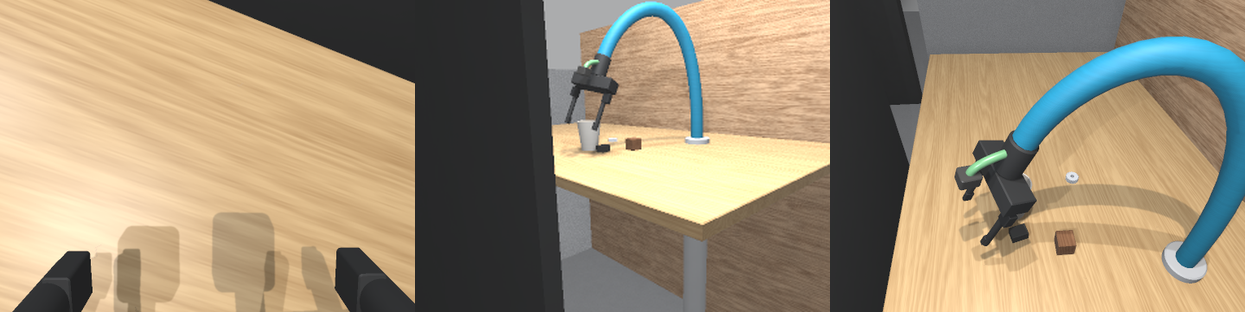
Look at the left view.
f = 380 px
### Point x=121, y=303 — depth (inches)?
Its depth is about 8.7 inches.

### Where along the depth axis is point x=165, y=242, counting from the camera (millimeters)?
Its depth is about 233 millimeters.

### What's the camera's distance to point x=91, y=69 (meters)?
Estimated at 0.248 meters.

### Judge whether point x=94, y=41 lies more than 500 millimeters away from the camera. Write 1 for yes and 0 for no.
0

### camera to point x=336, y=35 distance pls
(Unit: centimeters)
About 64.2 centimeters.

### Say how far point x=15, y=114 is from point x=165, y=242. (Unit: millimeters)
Best guess: 121 millimeters.

